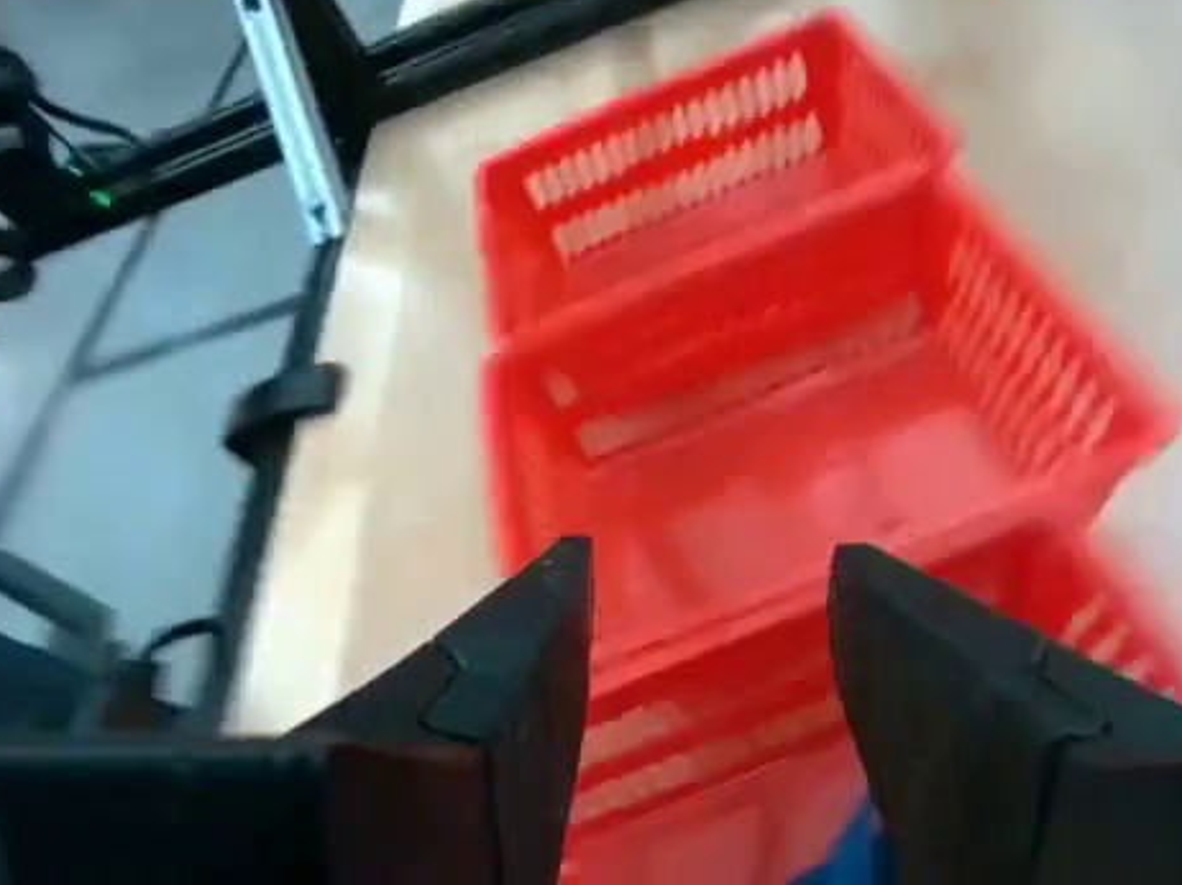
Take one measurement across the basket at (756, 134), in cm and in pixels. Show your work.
Physical size ≈ 15.1 cm
Edge pixels: (482, 245), (902, 82)
Size in pixels = √((902 − 482)² + (245 − 82)²) = 451 px
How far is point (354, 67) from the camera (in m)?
0.49
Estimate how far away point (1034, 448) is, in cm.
22.3
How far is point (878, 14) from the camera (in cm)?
39.4
